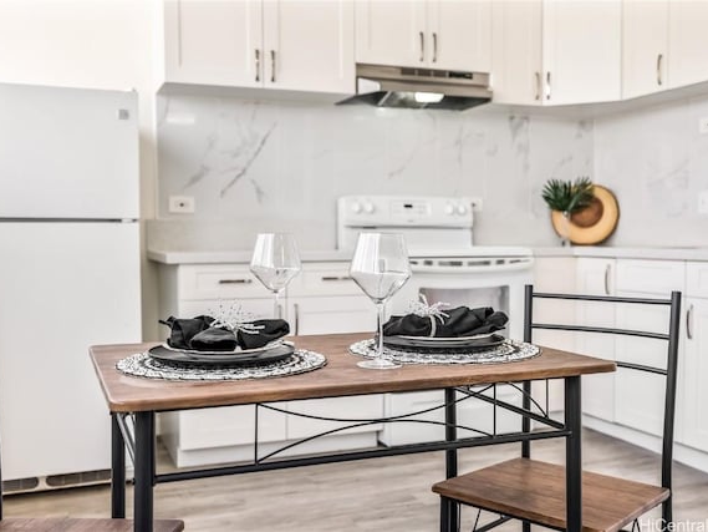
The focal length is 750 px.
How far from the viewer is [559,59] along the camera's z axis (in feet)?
12.4

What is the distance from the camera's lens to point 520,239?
13.7ft

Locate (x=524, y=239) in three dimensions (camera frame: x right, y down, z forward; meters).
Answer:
(0.95, -0.15, 4.20)

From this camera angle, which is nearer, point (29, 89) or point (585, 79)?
point (29, 89)

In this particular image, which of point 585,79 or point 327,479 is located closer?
point 327,479

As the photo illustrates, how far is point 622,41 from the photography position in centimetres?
361

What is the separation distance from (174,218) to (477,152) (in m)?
1.66

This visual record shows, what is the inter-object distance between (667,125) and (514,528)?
232 centimetres

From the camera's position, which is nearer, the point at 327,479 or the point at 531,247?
the point at 327,479

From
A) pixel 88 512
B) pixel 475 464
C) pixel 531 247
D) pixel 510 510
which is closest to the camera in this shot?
pixel 510 510

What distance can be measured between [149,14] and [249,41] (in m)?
0.60

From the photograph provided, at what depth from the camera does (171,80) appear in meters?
3.18

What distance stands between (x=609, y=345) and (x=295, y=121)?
72.5 inches

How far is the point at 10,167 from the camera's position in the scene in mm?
2725

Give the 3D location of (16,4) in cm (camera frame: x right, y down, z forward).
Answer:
(-150, -116, 331)

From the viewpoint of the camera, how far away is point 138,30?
3504 millimetres

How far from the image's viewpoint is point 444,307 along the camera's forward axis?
156 centimetres

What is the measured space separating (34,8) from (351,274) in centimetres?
270

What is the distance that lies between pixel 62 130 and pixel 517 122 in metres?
2.44

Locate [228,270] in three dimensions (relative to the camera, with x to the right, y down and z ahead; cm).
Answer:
(-52, 2, 308)

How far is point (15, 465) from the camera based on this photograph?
2783 millimetres

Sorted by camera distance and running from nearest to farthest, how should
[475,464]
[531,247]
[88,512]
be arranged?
[88,512] < [475,464] < [531,247]

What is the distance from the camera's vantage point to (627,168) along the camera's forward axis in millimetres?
4100
